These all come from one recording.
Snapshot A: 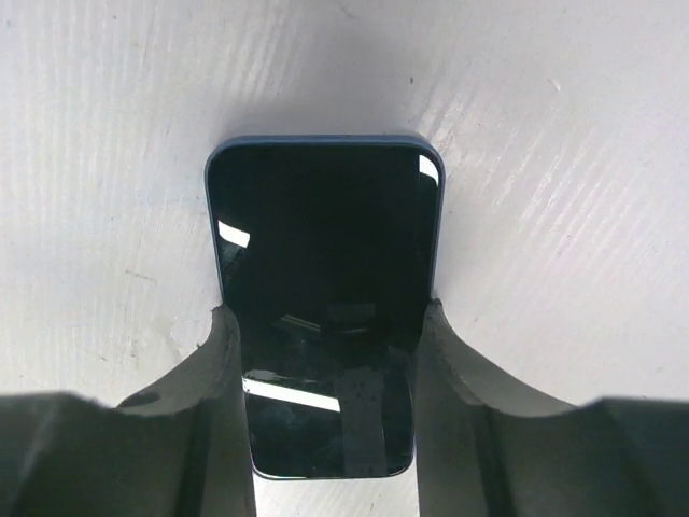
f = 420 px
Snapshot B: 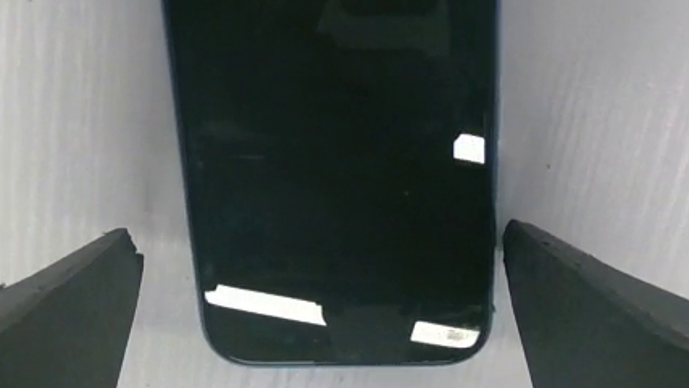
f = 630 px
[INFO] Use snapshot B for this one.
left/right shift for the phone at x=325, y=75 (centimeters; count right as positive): 0.1
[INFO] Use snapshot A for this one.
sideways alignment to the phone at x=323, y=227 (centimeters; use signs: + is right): -0.5
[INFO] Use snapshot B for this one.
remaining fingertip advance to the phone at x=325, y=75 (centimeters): 2.0
